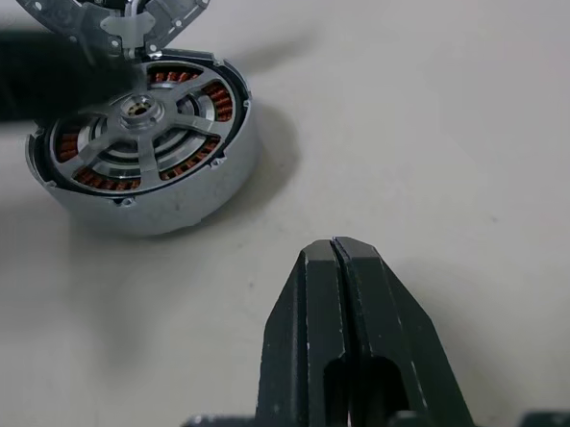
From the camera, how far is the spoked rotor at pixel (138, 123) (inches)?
about 6.1 inches
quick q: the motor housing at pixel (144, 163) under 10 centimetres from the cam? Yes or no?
no
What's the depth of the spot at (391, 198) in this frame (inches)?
about 6.3 inches
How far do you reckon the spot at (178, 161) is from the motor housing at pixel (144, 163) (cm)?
about 1.3 centimetres
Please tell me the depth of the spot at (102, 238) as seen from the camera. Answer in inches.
about 6.4 inches
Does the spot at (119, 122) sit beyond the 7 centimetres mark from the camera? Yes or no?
yes
